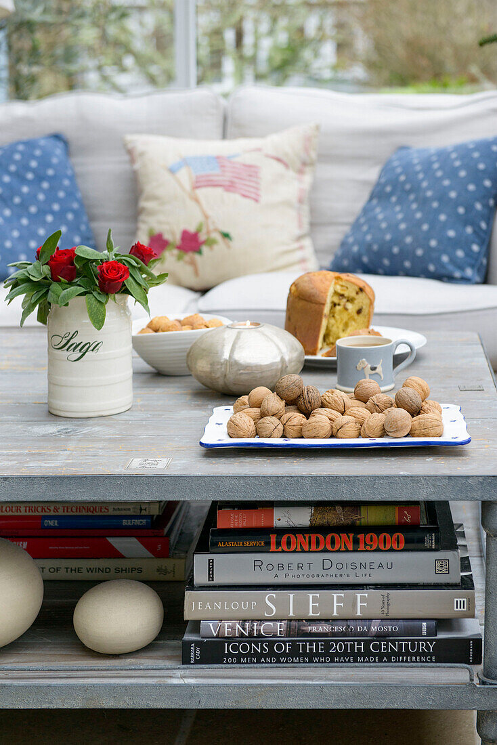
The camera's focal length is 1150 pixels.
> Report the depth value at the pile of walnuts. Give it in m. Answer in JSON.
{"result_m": 1.37}
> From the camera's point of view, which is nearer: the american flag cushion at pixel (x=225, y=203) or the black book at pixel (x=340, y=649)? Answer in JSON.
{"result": "black book"}
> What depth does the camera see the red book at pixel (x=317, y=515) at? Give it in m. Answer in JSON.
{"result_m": 1.33}
